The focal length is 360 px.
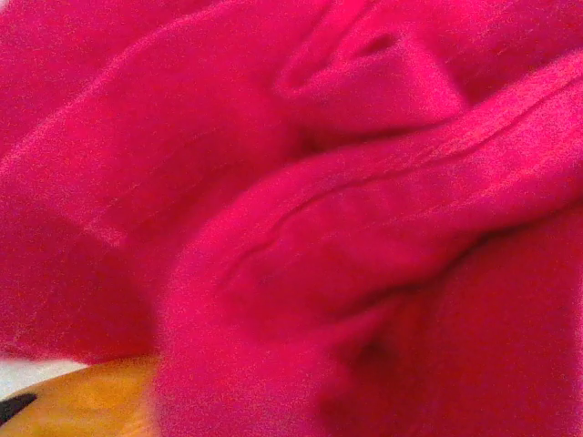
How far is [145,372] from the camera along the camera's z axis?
7.1 cm

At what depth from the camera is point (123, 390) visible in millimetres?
71
